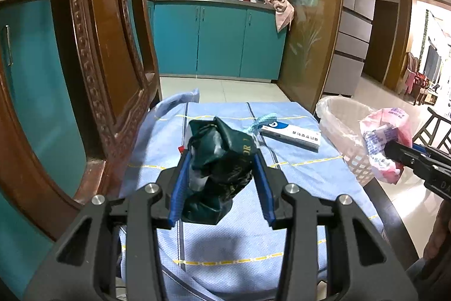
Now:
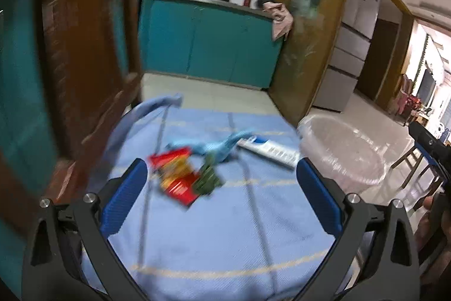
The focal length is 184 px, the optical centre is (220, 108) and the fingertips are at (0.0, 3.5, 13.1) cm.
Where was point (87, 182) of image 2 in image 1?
[120, 180]
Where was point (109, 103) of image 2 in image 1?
[134, 101]
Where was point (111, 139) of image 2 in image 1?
[138, 136]
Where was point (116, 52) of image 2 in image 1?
[135, 52]
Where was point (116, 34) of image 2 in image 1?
[133, 35]
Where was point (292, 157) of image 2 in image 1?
[315, 137]
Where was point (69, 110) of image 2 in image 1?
[97, 107]
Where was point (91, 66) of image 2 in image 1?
[113, 64]
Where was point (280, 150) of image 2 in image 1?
[302, 133]
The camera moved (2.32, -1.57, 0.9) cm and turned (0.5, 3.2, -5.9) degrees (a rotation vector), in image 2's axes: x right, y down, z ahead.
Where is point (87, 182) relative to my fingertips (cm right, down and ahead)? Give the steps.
In image 1: (120, 180)
Lens distortion: too large to triangulate
Estimated depth: about 15.3 cm
Right of the camera: about -14.9 cm
Down from the camera: about 8.3 cm
From the fingertips = (right, down, depth) - fingertips = (-14.9, 8.3, 15.3) - (0.0, 3.5, 13.1) = (-14.9, 4.8, 2.2) cm
Would the fingertips close on that exact spot? no
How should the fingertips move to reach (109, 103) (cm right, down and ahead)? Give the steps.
In image 1: (134, 101)
Lens distortion: too large to triangulate
Estimated depth: about 24.3 cm
Right of the camera: about -16.9 cm
Down from the camera: about -0.7 cm
From the fingertips = (right, down, depth) - fingertips = (-16.9, -0.7, 24.3) - (0.0, 3.5, 13.1) = (-16.9, -4.2, 11.2) cm
Would the fingertips close on that exact spot? no
